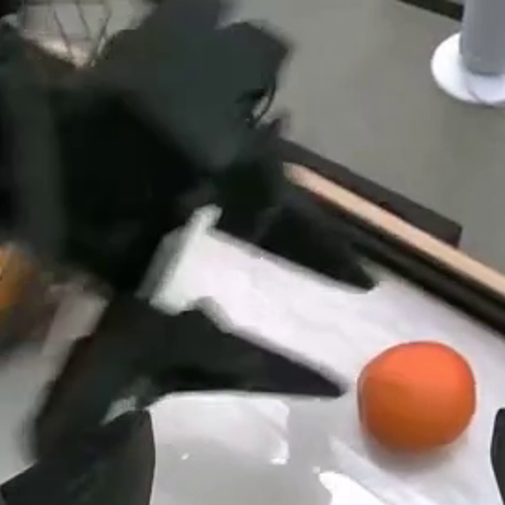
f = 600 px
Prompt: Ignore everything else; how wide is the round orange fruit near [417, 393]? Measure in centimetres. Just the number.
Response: 7.7

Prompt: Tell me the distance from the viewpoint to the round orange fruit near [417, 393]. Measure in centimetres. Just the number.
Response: 38.5

